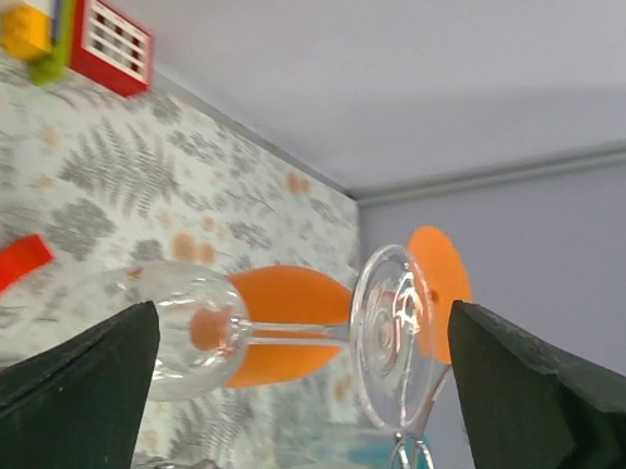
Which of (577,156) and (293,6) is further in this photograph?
(577,156)

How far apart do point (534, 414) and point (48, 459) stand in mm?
80

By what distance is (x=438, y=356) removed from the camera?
277 mm

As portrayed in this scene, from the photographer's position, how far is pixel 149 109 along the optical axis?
1.959 ft

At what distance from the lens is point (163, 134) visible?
2.004 ft

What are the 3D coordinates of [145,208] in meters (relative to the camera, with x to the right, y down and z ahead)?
(-0.176, -0.027, 0.570)

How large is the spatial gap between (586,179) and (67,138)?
810mm

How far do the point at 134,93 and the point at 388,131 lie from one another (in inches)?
15.59

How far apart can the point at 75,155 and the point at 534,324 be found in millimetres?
762

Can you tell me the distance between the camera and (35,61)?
464 millimetres

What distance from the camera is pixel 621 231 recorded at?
0.881m

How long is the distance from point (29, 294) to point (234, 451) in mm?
325

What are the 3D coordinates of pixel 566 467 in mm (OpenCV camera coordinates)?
(38, 35, 80)

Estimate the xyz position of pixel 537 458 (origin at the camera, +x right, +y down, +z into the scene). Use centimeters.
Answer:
(3.8, 3.8, 9.0)

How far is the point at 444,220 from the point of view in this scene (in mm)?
1024

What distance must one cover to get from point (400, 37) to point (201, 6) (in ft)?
0.684

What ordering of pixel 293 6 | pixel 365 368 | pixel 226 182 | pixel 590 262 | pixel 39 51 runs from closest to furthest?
pixel 365 368
pixel 39 51
pixel 293 6
pixel 226 182
pixel 590 262

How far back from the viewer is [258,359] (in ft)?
1.135

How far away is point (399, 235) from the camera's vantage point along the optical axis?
1.059 metres

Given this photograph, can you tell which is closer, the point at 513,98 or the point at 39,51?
the point at 39,51

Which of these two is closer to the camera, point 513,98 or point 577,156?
point 513,98

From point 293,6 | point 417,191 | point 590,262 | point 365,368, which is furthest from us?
point 417,191

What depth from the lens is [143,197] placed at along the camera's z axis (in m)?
0.570
